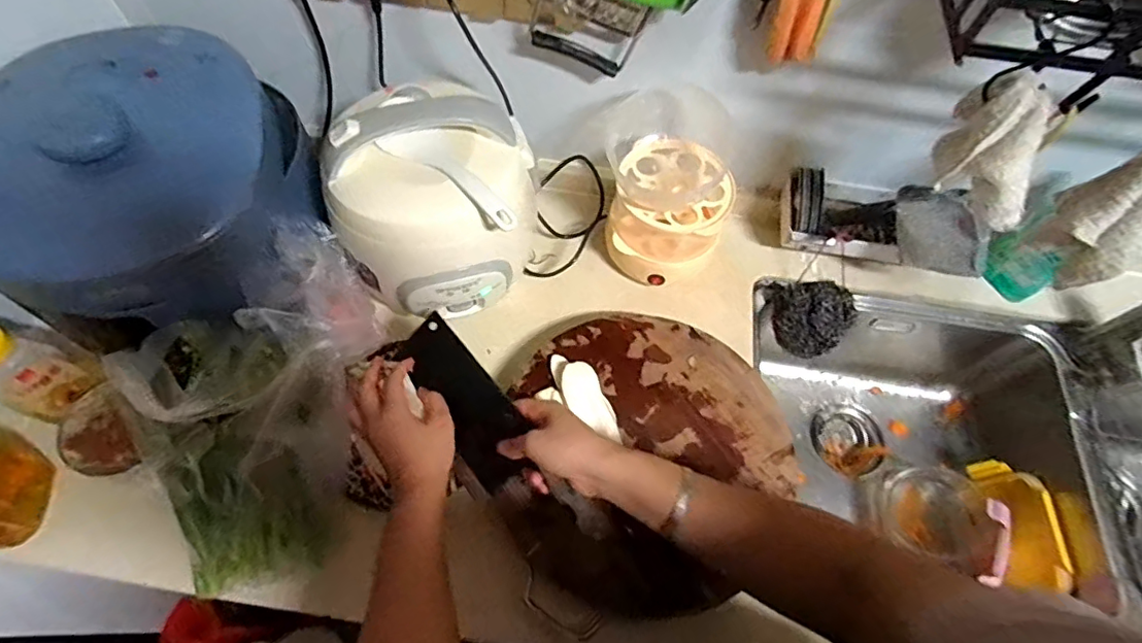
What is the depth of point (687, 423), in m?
0.60
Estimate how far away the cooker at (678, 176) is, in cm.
72.4
